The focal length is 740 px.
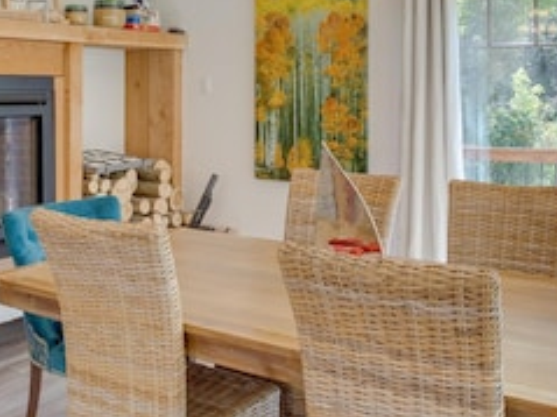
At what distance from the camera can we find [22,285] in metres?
2.26

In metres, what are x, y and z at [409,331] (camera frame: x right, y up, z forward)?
(0.24, -0.22, 1.42)

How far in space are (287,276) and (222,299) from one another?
0.64 m

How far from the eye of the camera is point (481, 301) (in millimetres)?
1325

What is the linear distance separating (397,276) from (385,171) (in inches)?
115

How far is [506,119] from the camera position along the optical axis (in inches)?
156

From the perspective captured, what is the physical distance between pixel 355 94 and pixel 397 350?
2.97 metres

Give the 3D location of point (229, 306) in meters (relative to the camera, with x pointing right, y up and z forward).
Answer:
(-0.14, -0.25, 2.05)

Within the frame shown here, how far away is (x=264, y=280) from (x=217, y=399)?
369 millimetres

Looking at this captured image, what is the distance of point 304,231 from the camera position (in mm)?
3095

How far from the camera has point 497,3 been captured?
155 inches

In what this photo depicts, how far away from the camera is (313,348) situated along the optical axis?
1573 mm

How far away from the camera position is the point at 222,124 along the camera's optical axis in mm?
4815

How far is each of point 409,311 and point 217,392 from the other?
0.96m

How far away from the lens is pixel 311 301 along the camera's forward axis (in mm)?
1516

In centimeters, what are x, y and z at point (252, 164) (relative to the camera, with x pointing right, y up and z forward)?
(-17, 30, 474)

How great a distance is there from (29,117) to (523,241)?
2.73 metres

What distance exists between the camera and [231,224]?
193 inches
